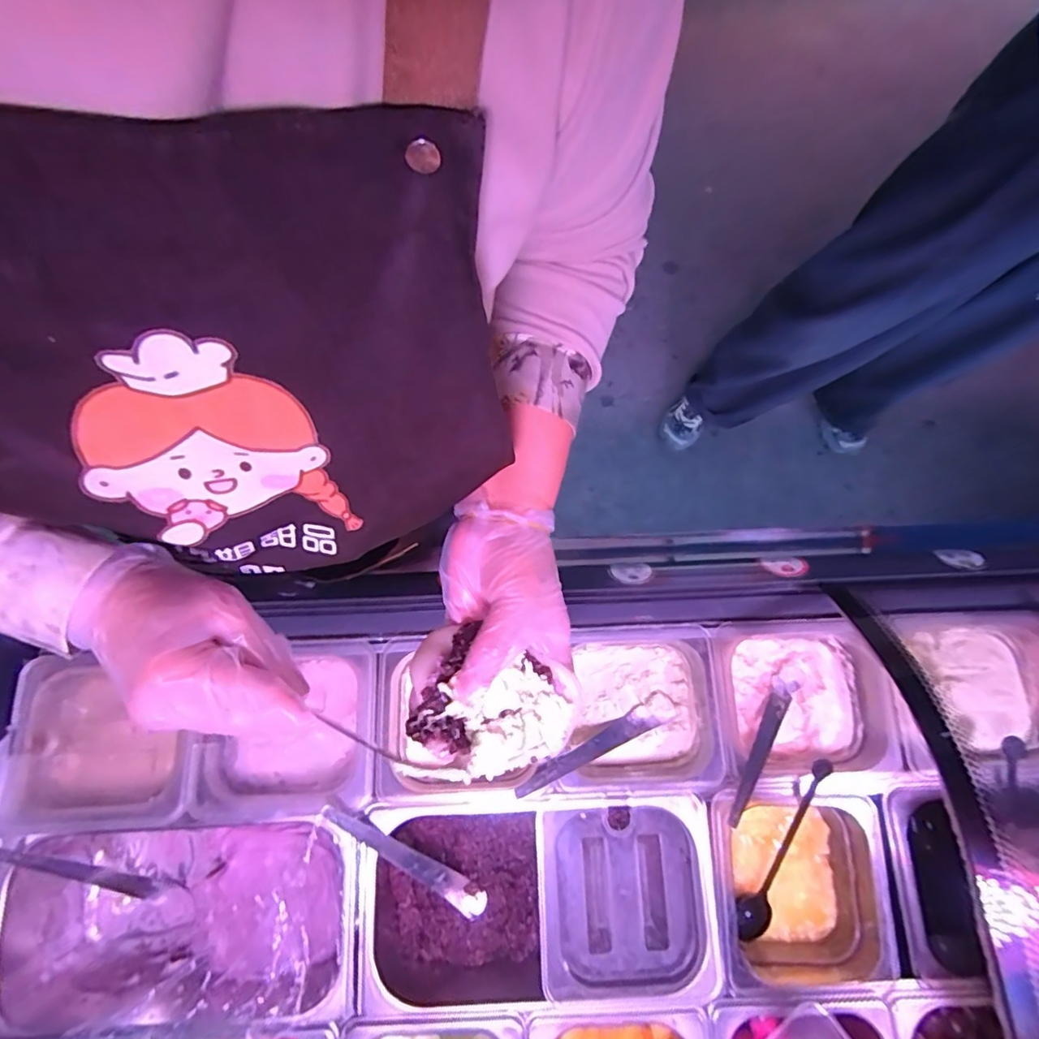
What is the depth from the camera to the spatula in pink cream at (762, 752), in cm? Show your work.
Edge pixels: (785, 682), (731, 827)
Real span across the line of sight ≈ 15.9 cm
Span in the image = √((785 − 731)² + (827 − 682)²) = 155 px
Focal length ≈ 530 px
Distance = focal length × real span ÷ span in the image = 530 × 15.9 ÷ 155 = 54.4 cm
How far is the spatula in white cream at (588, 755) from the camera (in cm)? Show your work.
Edge pixels: (515, 788), (653, 715)
Real span across the line of sight ≈ 15.7 cm
Span in the image = √((653 − 515)² + (788 − 715)²) = 156 px
Distance = focal length × real span ÷ span in the image = 530 × 15.7 ÷ 156 = 53.3 cm
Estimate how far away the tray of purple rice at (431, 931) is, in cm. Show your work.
Edge pixels: (458, 815), (458, 1005)
Real span across the line of sight ≈ 18.8 cm
Span in the image = 1005 − 815 = 190 px
Distance = focal length × real span ÷ span in the image = 530 × 18.8 ÷ 190 = 52.4 cm
